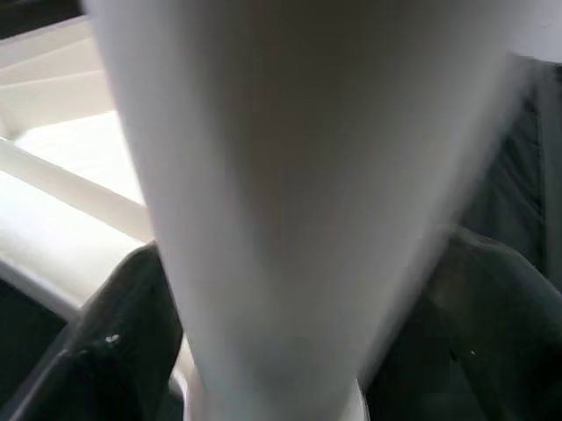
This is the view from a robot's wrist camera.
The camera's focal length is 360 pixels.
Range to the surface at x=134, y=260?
It's about 6.6 cm away.
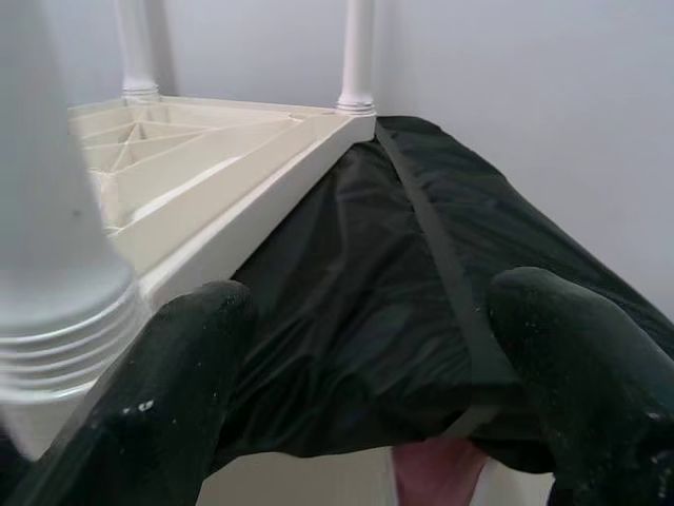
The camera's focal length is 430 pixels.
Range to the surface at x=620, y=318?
It's about 7.2 cm away.
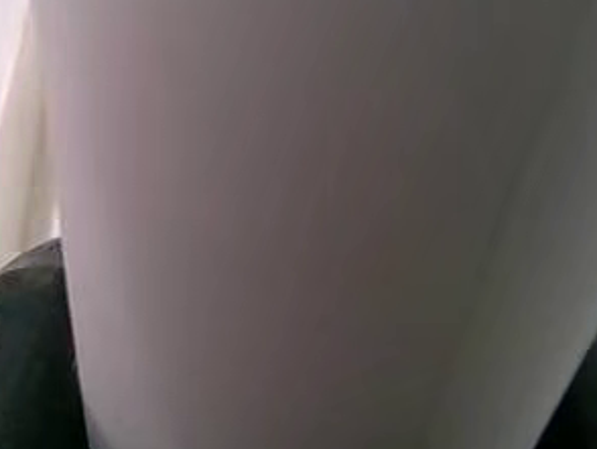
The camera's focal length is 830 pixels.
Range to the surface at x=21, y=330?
It's about 6.3 cm away.
